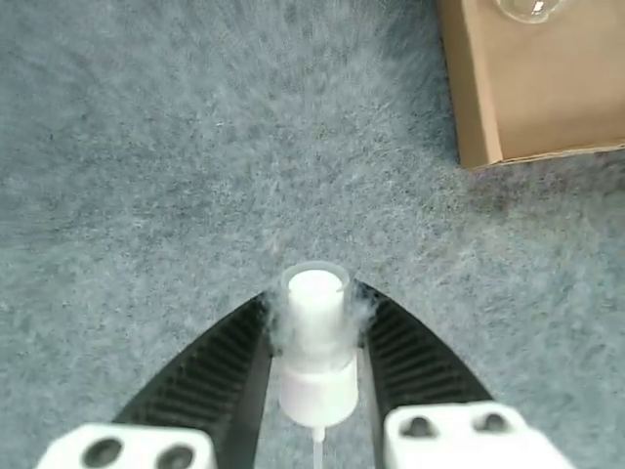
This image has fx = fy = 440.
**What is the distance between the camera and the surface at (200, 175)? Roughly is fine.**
It's about 9 inches away.

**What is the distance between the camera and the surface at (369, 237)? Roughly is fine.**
It's about 9 inches away.

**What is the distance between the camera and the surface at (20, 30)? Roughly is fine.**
It's about 9 inches away.

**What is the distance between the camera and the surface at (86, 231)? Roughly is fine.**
It's about 9 inches away.

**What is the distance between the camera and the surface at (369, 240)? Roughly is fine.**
It's about 9 inches away.

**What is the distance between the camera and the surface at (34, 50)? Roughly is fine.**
It's about 9 inches away.

